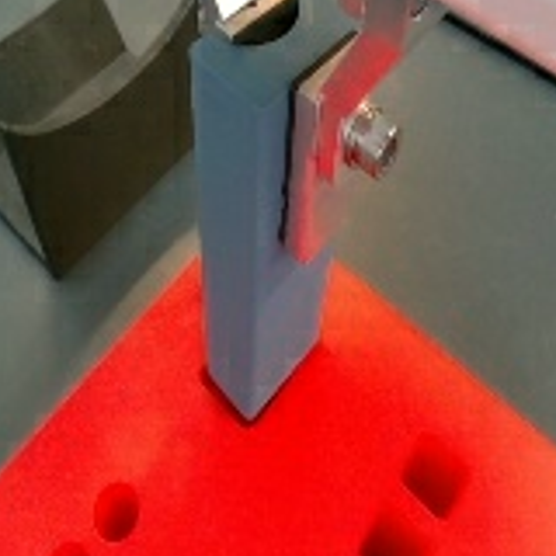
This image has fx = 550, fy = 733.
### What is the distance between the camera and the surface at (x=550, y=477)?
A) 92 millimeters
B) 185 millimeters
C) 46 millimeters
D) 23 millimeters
B) 185 millimeters

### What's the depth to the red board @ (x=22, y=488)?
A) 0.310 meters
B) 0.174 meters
B) 0.174 meters

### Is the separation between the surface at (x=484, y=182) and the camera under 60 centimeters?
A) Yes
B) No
A) Yes

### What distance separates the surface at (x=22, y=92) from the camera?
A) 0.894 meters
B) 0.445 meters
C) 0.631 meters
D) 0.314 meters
D) 0.314 meters

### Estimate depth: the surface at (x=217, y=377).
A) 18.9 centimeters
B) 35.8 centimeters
A) 18.9 centimeters

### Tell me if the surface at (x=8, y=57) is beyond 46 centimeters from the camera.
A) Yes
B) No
B) No

